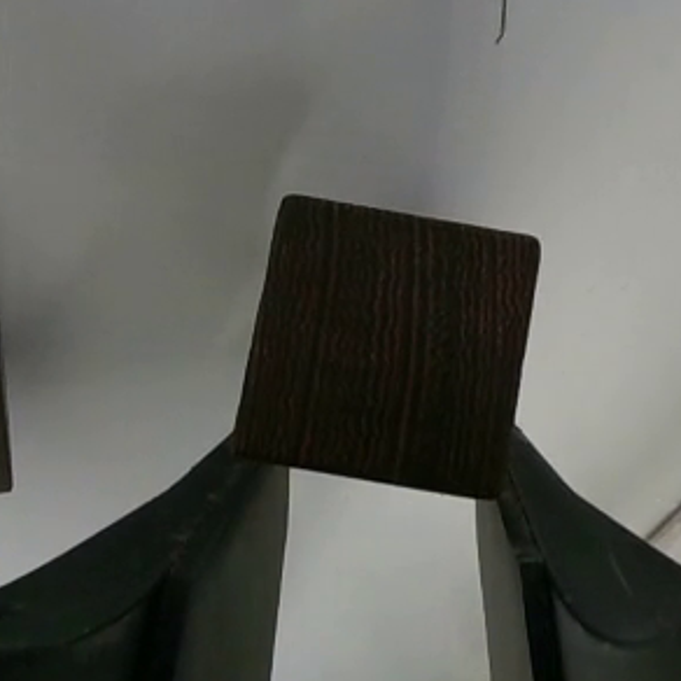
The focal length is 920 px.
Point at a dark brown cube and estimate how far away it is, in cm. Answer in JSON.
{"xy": [395, 316], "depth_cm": 11.0}
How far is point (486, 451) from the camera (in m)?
0.109
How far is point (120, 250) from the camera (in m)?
0.137
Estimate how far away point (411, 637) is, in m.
0.310
